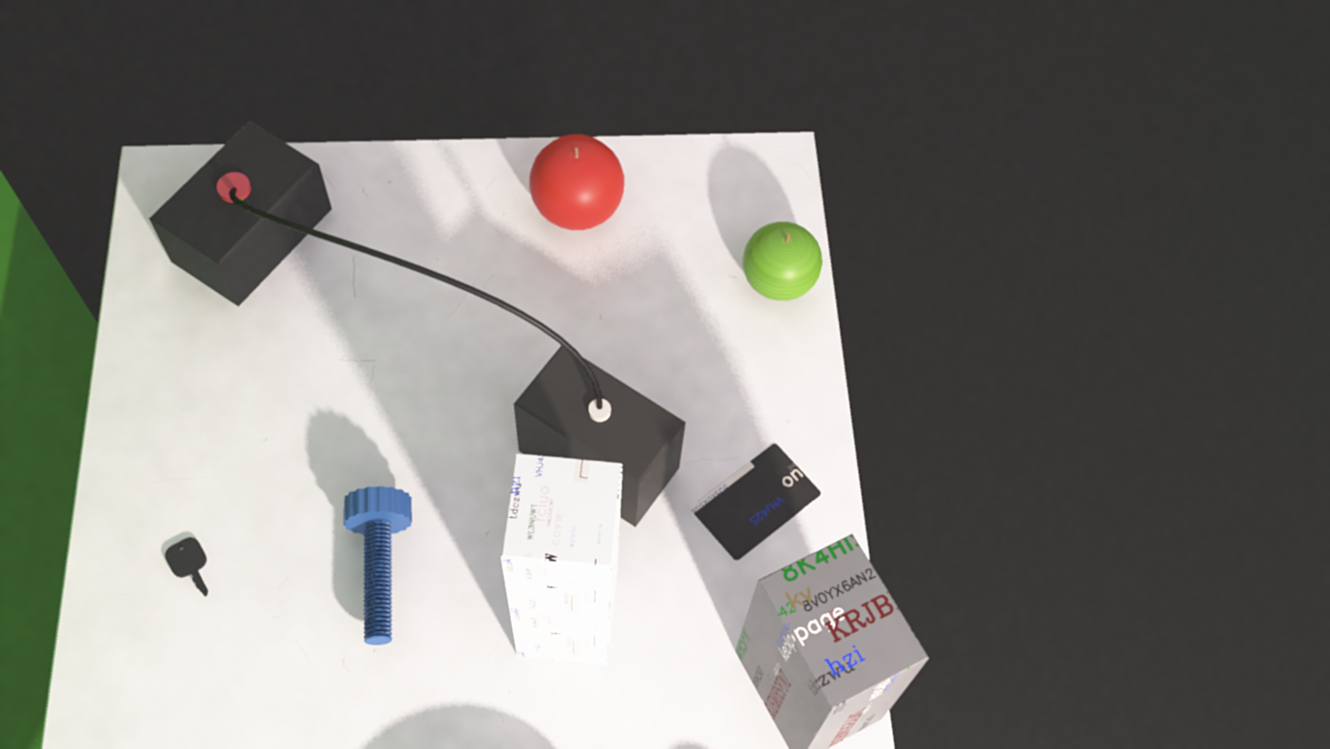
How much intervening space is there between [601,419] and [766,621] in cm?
19.0

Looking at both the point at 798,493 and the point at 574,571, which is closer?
the point at 574,571

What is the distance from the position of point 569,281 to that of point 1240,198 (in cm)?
131.4

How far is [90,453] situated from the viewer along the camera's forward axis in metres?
1.056

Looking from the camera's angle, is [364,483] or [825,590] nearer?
[825,590]

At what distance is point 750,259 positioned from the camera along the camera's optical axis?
3.637 ft

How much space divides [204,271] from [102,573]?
9.42 inches

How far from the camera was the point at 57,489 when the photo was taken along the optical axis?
1.329 meters

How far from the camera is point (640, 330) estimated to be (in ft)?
3.688

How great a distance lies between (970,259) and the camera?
200.1 centimetres

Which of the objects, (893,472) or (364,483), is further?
(893,472)

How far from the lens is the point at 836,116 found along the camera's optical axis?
6.900 feet

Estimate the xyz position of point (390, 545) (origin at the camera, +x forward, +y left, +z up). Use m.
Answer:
(1.008, 0.194, -0.120)

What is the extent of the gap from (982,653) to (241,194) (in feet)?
3.551

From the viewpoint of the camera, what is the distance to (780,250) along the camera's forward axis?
109.6 centimetres

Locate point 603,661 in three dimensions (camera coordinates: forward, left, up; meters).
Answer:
(0.993, 0.043, -0.199)

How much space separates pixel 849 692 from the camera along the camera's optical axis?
841mm
